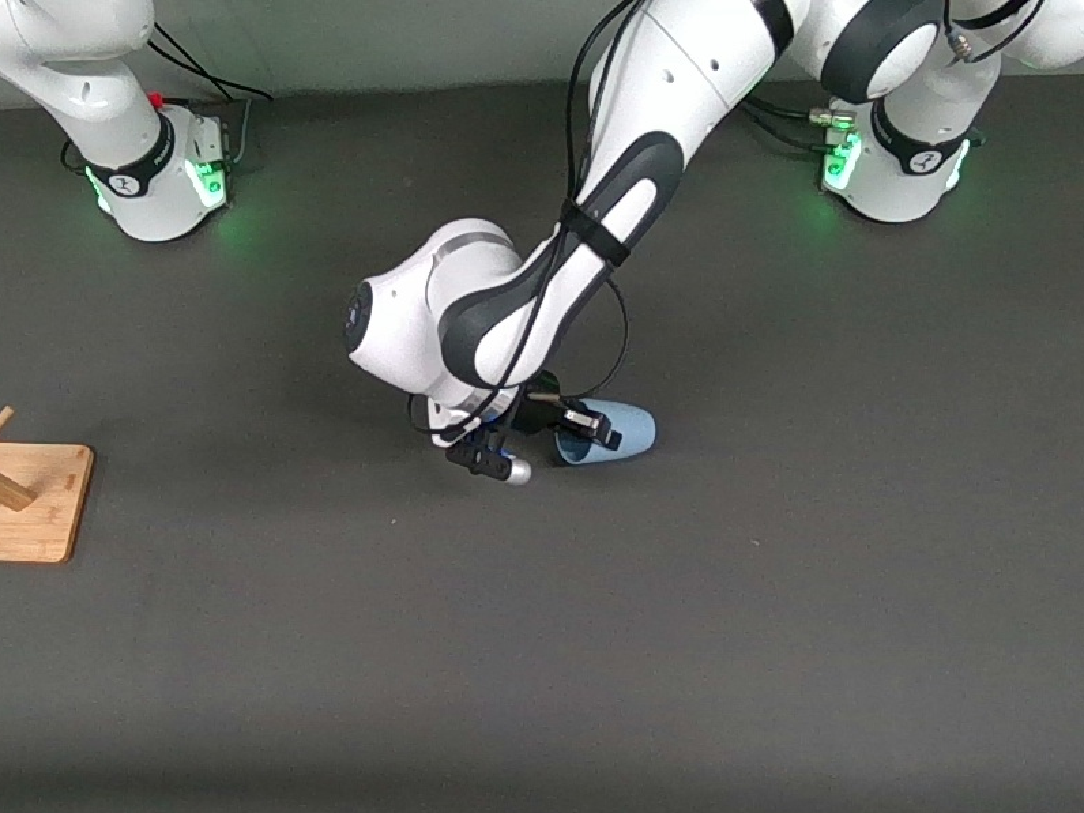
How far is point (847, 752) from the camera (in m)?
0.99
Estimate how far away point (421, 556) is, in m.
1.09
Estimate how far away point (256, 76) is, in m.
1.34
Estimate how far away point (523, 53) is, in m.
1.29
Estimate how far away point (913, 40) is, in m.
0.70
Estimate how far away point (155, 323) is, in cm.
122.1
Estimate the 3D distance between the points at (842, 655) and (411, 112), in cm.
96.6
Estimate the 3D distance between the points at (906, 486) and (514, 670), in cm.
53.0
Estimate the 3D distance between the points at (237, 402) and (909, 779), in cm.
92.7
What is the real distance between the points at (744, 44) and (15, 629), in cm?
100.6
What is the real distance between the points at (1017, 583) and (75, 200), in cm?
136.1
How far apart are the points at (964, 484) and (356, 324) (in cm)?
77.0
